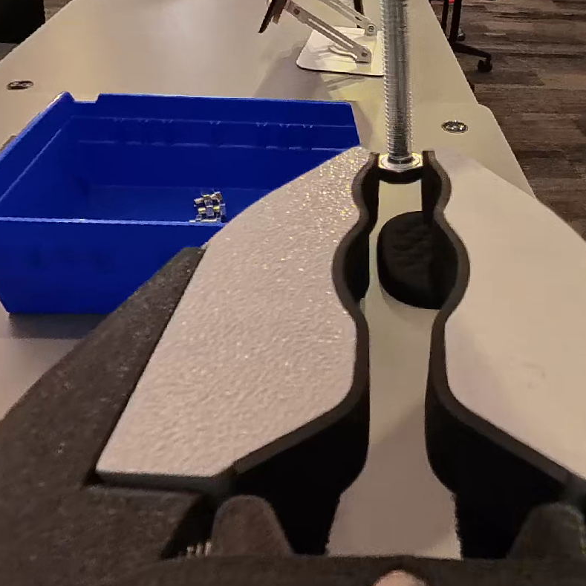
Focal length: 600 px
Q: distance camera the spot at pixel (112, 405)
A: 7.9 cm
B: 13.9 cm
A: A
Q: distance camera the spot at pixel (495, 578)
A: 5.4 cm
B: 2.9 cm
A: A
Q: distance camera the spot at pixel (345, 315)
A: 27.1 cm
B: 15.2 cm
C: 8.5 cm
A: C
Q: distance camera the spot at pixel (333, 249)
A: 19.3 cm
B: 9.6 cm
A: B
